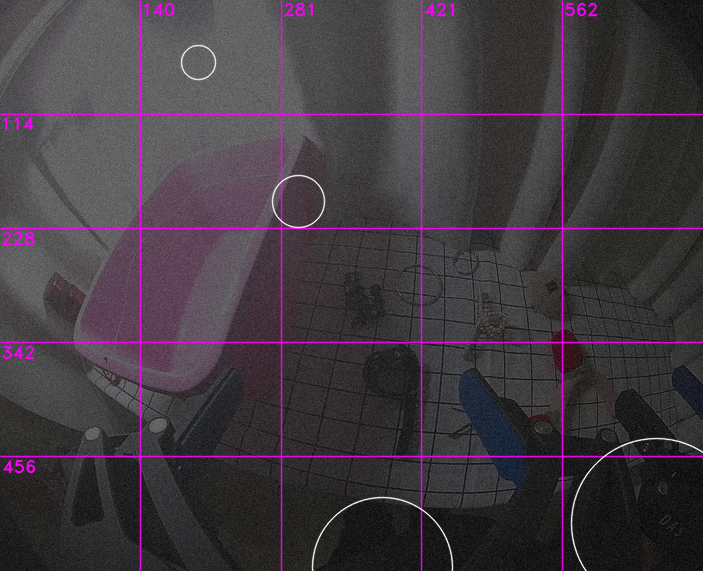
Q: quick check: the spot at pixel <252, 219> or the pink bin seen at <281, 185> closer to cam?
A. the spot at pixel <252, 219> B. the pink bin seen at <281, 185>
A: B
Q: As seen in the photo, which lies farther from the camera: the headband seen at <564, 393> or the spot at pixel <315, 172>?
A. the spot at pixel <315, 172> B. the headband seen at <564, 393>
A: A
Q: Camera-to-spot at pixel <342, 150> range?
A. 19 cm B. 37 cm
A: B
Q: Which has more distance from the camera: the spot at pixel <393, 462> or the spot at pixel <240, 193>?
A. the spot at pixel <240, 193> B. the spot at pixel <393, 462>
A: A
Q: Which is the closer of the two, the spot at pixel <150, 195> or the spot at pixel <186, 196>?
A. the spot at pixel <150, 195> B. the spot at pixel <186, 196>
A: A
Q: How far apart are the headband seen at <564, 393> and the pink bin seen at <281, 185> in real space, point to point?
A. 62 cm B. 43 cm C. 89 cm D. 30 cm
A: B
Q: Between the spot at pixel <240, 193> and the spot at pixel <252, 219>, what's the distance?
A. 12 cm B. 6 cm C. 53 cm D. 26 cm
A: B
